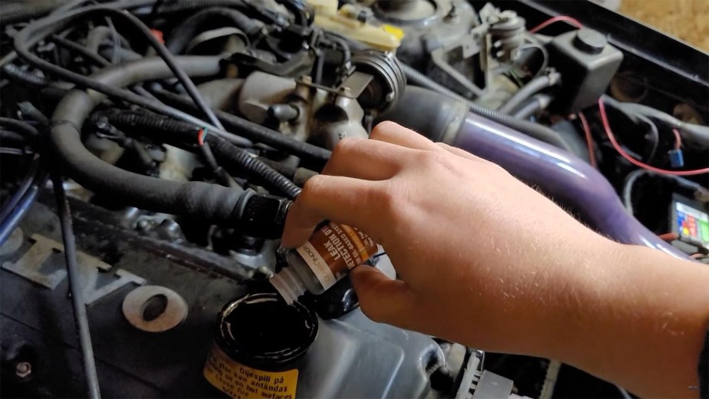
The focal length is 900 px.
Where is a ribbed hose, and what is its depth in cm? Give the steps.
Position in the image: (214, 143)
Endpoints: (103, 114), (299, 188)
Size in the image = √((299 − 103)² + (188 − 114)²) = 210 px
Actual size ≈ 14.8 cm
Depth = focal length × actual size / size in the image = 900 × 14.8 / 210 = 63.4 cm
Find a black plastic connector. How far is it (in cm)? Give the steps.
Position in the image: (262, 214)
Endpoints: (234, 209), (285, 218)
Size in the image = √((285 − 234)² + (218 − 209)²) = 52 px
Actual size ≈ 3.4 cm
Depth = focal length × actual size / size in the image = 900 × 3.4 / 52 = 58.8 cm
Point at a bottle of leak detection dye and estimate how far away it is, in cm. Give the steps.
Position in the image: (323, 261)
Endpoints: (276, 289), (365, 234)
Size in the image = √((365 − 276)² + (289 − 234)²) = 105 px
Actual size ≈ 6.1 cm
Depth = focal length × actual size / size in the image = 900 × 6.1 / 105 = 52.3 cm
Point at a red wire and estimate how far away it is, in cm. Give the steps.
Position in the image: (588, 138)
Endpoints: (582, 112), (595, 166)
Size in the image = √((595 − 582)² + (166 − 112)²) = 56 px
Actual size ≈ 5.6 cm
Depth = focal length × actual size / size in the image = 900 × 5.6 / 56 = 90.0 cm
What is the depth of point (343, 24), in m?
0.843
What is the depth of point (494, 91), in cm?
89.6
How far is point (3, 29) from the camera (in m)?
0.709
